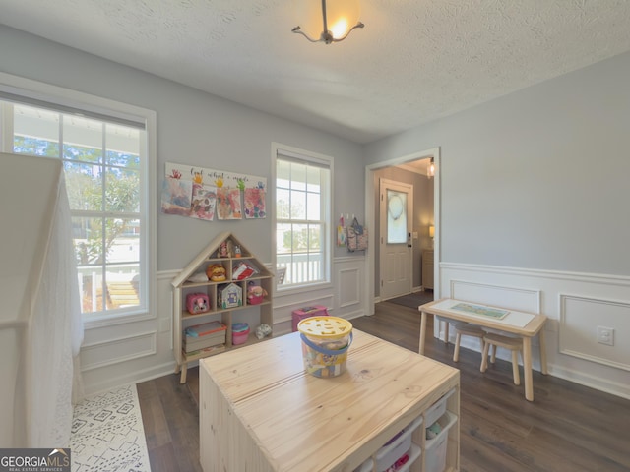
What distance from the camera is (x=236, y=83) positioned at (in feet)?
7.22

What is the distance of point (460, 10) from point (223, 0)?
136 cm

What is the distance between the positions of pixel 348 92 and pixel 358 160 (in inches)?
54.2

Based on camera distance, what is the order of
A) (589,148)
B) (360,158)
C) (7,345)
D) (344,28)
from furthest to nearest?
(360,158), (589,148), (344,28), (7,345)

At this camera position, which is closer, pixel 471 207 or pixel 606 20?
pixel 606 20

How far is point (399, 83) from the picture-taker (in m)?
2.20

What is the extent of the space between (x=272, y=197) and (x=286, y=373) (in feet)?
6.57

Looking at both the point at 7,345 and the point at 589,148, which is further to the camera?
the point at 589,148

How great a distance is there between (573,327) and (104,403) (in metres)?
3.58

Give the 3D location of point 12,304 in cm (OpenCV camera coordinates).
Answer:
(-48, 11, 40)

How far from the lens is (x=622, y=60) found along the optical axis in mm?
1827

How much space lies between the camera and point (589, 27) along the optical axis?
1.59 metres

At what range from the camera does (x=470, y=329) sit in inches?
88.8

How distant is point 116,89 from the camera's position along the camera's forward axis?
194 cm

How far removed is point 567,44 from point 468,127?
0.93 m

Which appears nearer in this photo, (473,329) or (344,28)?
(344,28)

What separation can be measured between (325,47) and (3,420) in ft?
7.16

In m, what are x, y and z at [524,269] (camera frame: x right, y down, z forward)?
(1.89, 0.31, 2.29)

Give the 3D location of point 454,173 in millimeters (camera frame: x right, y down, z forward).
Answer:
(1514, -680, 2750)

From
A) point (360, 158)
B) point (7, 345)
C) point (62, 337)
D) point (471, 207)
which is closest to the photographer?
point (7, 345)

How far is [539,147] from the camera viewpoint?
7.23 feet

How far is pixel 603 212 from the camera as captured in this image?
1920mm

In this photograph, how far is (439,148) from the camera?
2.87 metres
